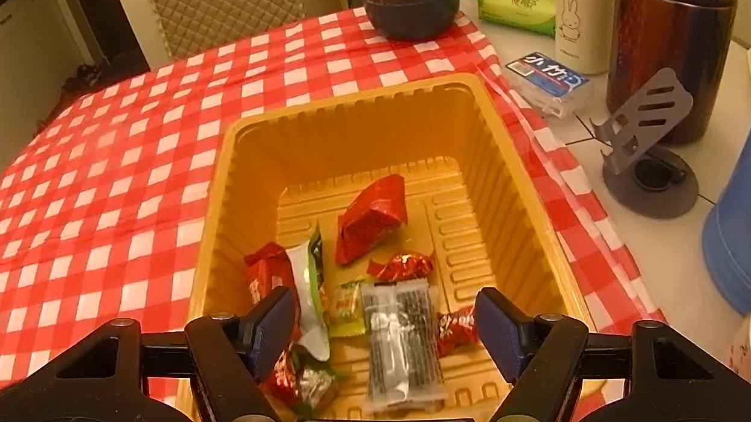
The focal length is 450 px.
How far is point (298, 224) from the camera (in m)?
0.361
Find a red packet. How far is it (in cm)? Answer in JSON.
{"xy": [372, 220], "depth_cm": 31.1}
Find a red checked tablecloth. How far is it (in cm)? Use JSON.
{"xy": [113, 156], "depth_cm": 49.7}
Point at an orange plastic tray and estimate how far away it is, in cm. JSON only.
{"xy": [350, 126], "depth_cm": 36.9}
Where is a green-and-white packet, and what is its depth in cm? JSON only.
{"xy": [311, 288], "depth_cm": 28.5}
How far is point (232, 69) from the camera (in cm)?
59.9
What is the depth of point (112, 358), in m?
0.075
